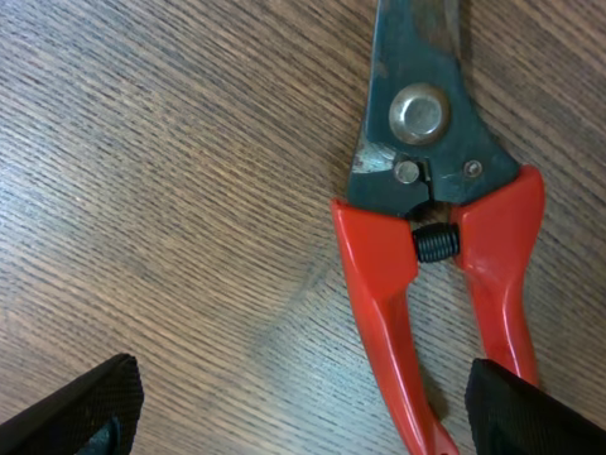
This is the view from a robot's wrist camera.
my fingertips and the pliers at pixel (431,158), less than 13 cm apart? Yes
